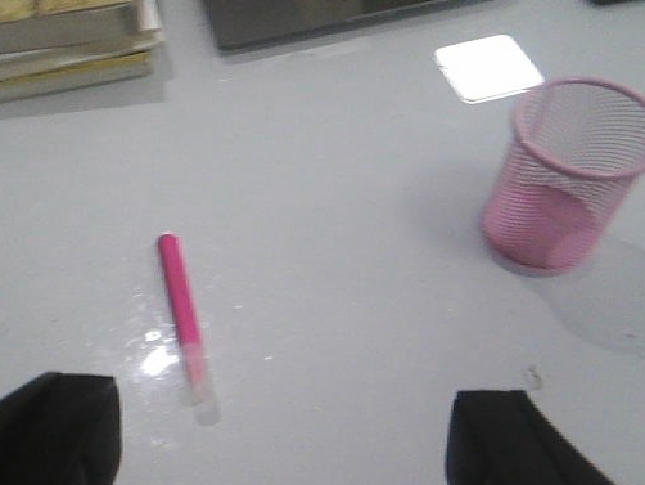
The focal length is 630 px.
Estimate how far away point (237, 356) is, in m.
0.41
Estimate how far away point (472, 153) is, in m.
0.50
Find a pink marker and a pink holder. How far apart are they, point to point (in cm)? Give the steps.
Pink marker: at (189, 340), depth ~ 40.3 cm
Pink holder: at (586, 134), depth ~ 42.1 cm
Offset in the image plane ~ 29.3 cm
Depth offset = 42.1 - 40.3 = 1.8 cm
Distance = sqrt(offset in the image plane**2 + depth offset**2) = sqrt(29.3**2 + 1.8**2) = 29.4 cm
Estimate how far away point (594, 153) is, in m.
0.42
